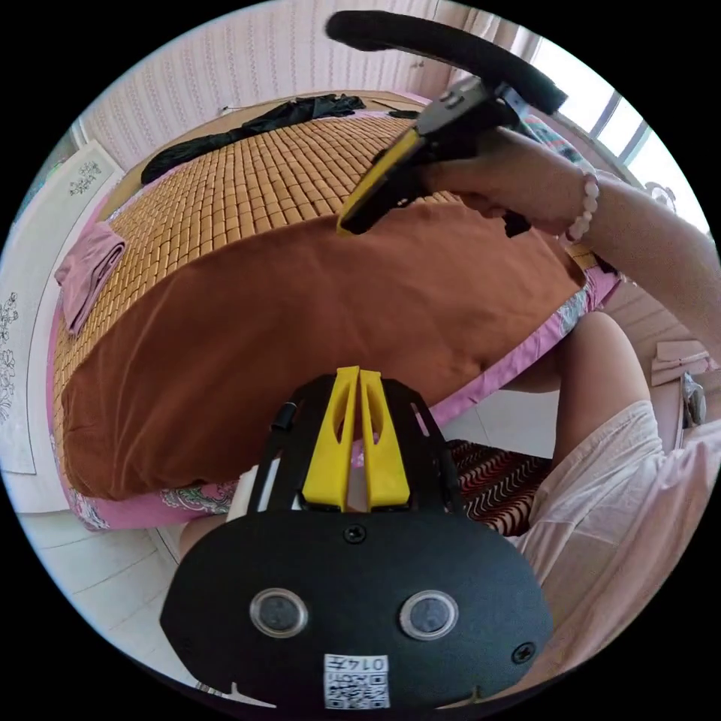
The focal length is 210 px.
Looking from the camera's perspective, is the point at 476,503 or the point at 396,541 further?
the point at 476,503

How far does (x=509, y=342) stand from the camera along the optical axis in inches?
9.55

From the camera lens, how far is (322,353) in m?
0.217

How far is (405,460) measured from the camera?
0.072 metres

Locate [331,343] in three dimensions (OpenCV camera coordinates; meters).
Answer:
(-0.032, -0.026, 0.220)

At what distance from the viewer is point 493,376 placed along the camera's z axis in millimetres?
261

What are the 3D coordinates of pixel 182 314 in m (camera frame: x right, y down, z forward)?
(-0.224, -0.067, 0.201)

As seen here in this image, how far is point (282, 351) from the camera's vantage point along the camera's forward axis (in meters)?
0.213

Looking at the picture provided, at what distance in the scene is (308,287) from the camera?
8.97 inches

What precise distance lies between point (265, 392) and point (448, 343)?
209mm

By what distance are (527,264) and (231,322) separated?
18.13 inches

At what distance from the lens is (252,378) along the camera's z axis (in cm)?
20.5

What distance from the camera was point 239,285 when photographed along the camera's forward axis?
216 mm

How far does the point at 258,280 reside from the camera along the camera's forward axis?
220 mm

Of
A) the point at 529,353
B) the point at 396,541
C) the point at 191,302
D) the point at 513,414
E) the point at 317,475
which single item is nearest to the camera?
the point at 396,541

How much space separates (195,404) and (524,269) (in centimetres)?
51.1

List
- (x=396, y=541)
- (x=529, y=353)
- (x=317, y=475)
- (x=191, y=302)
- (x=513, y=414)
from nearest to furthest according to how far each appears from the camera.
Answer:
(x=396, y=541) → (x=317, y=475) → (x=191, y=302) → (x=529, y=353) → (x=513, y=414)

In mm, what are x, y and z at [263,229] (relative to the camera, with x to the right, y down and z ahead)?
(-151, -212, 263)

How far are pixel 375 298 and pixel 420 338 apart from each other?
68 millimetres

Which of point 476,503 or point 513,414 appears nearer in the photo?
point 476,503

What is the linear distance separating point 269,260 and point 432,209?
0.257m

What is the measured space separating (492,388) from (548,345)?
165 mm

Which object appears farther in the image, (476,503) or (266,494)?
(476,503)
